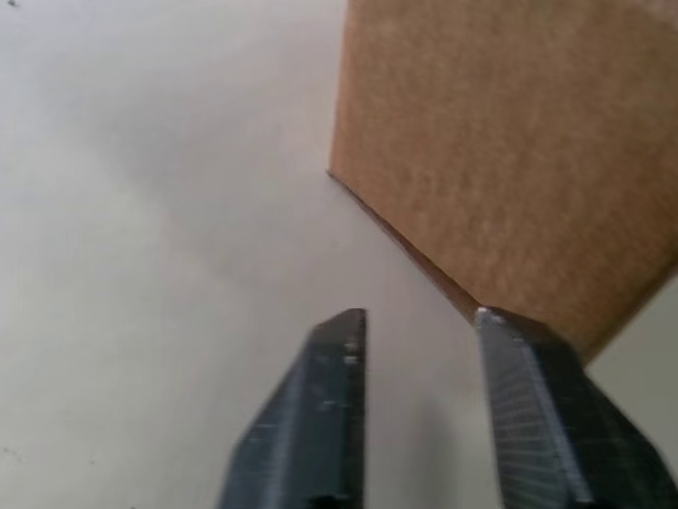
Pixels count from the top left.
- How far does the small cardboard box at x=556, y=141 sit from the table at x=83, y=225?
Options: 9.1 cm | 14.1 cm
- 9.1 cm
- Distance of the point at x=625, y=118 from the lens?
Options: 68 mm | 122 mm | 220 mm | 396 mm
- 68 mm
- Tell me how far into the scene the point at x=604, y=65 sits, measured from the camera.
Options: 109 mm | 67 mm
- 67 mm
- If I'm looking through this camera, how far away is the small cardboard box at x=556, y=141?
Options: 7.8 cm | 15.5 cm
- 7.8 cm
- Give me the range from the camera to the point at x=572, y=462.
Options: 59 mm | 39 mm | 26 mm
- 59 mm
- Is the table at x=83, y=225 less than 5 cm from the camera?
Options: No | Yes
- No
